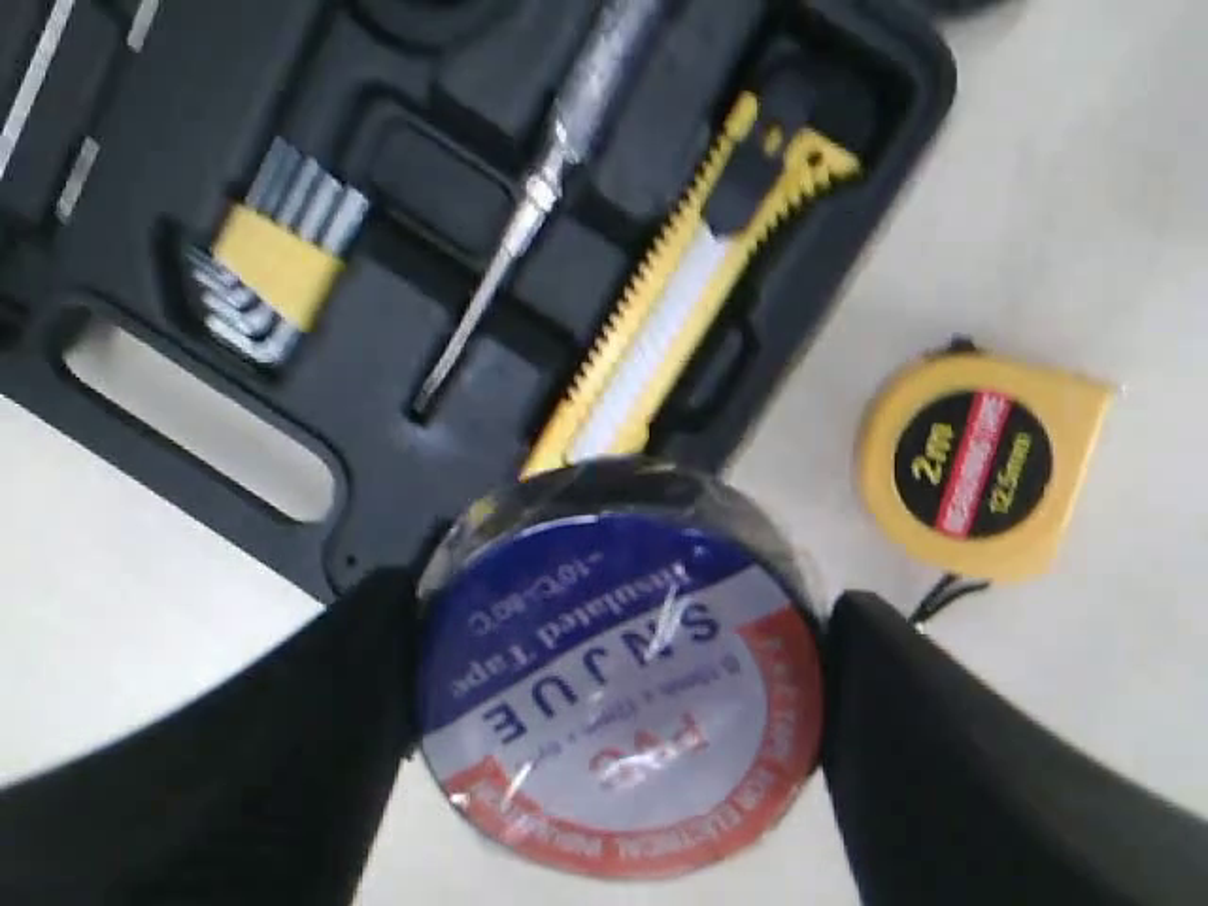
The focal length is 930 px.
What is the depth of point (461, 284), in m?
0.262
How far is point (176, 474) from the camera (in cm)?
27.7
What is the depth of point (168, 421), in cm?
29.5
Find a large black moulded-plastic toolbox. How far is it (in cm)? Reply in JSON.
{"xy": [418, 99], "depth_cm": 25.6}
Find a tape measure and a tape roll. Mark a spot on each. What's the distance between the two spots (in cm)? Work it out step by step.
Tape measure: at (974, 442), depth ≈ 25.1 cm
Tape roll: at (623, 665), depth ≈ 11.3 cm
Offset in the image plane ≈ 10.0 cm
Depth offset = 25.1 - 11.3 = 13.8 cm
Total distance = sqrt(offset in the image plane^2 + depth offset^2) = sqrt(10.0^2 + 13.8^2) = 17.0 cm
